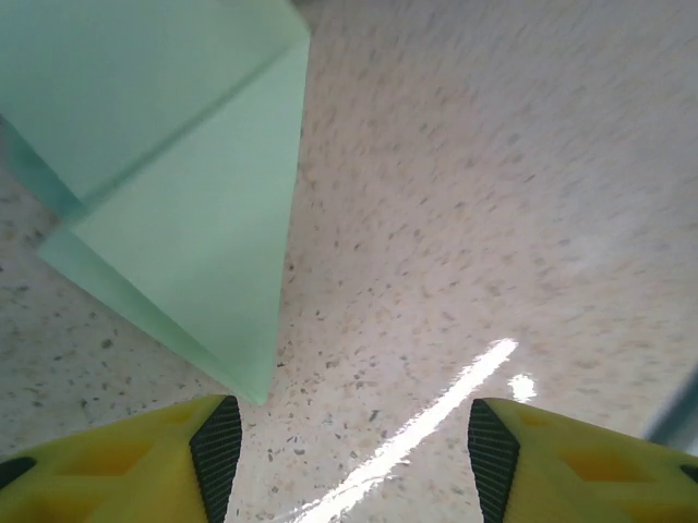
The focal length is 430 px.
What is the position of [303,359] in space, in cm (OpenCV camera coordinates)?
(-1.9, 4.1, 17.8)

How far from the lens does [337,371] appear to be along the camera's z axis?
18.0 centimetres

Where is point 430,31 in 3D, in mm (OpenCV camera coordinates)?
(40, -113, 208)

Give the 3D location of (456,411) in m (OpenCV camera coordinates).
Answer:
(0.048, 0.067, 0.189)

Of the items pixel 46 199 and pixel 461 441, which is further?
pixel 461 441

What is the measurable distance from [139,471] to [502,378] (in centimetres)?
17.1

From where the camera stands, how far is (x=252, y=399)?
0.574 feet

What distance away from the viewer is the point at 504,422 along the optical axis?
76mm

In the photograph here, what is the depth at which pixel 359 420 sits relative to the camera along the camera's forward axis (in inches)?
7.08

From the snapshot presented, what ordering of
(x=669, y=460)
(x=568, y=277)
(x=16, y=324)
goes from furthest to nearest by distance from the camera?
1. (x=568, y=277)
2. (x=16, y=324)
3. (x=669, y=460)

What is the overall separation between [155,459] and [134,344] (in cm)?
11.6

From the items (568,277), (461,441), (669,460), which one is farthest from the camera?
(568,277)

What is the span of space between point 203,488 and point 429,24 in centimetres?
21.6

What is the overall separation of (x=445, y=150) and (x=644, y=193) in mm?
115

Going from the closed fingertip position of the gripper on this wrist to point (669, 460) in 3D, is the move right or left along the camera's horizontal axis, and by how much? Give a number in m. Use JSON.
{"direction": "right", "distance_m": 0.046}

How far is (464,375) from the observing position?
192 mm

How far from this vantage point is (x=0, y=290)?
0.16m

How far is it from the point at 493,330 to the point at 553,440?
0.13 metres

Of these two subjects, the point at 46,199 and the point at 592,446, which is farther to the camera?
the point at 46,199

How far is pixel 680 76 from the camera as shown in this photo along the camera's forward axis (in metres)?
0.24

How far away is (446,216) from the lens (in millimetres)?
199

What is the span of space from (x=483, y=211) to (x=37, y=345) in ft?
0.64

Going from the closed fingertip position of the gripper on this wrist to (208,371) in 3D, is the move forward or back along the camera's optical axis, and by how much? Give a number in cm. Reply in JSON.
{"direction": "forward", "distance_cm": 7.6}

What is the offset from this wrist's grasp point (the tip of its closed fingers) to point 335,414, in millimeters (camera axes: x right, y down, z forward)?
(-7, 30, 85)

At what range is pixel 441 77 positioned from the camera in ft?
0.68

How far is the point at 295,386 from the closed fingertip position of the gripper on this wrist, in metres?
0.09
